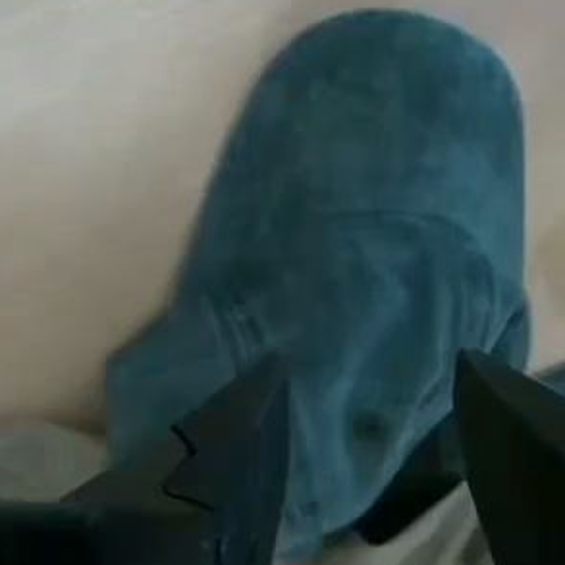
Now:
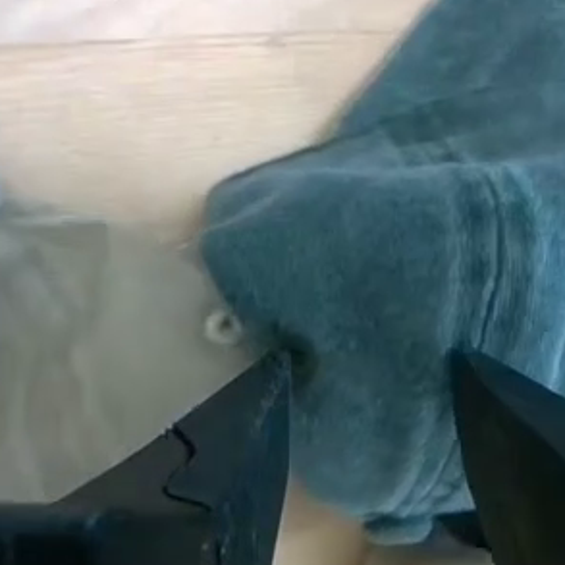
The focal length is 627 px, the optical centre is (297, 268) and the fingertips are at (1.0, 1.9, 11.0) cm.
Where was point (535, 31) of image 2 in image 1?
[293, 181]
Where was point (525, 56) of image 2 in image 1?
[289, 207]
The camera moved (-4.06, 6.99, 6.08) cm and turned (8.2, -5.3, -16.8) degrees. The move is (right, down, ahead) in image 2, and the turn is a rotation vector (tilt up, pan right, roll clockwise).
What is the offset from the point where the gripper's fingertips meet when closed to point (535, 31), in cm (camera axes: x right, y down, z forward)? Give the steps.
Match in image 1: (293, 181)
Lens distortion: small
Corrected for the turn = (293, 181) rotated by (-8.2, 5.3, 16.8) degrees = (362, 281)
Parallax in y = 281 − 31 = 250 px
Pixels from centre = 281 − 268 = 13 px
Depth = (focal length × move down − pixels from centre × move ahead) / parallax = (627 × 6.99 − 13 × 6.08) / 250 = (4382.73 − 79.04) / 250 = 4303.69 / 250 = 17.2 cm
Right of the camera = (x − centre x) × depth / focal length = (535 − 297) × 17.2 / 627 = 6.5 cm
Down from the camera = (y − centre y) × depth / focal length = (31 − 268) × 17.2 / 627 = -6.5 cm
From the fingertips = (right, down, depth) − fingertips = (6.5, -6.5, 17.2) − (1.0, 1.9, 11.0) = (5.5, -8.4, 6.2) cm
Between the fingers? no
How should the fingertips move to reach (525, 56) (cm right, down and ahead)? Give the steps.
Match in image 1: (289, 207)
Lens distortion: small
Corrected for the turn = (289, 207) rotated by (-8.2, 5.3, 16.8) degrees = (351, 304)
Parallax in y = 304 − 56 = 248 px
Pixels from centre = 304 − 268 = 36 px
Depth = (focal length × move down − pixels from centre × move ahead) / parallax = (627 × 6.99 − 36 × 6.08) / 248 = (4382.73 − 218.88) / 248 = 4163.85 / 248 = 16.8 cm
Right of the camera = (x − centre x) × depth / focal length = (525 − 297) × 16.8 / 627 = 6.1 cm
Down from the camera = (y − centre y) × depth / focal length = (56 − 268) × 16.8 / 627 = -5.7 cm
From the fingertips = (right, down, depth) − fingertips = (6.1, -5.7, 16.8) − (1.0, 1.9, 11.0) = (5.1, -7.6, 5.8) cm
Between the fingers? no
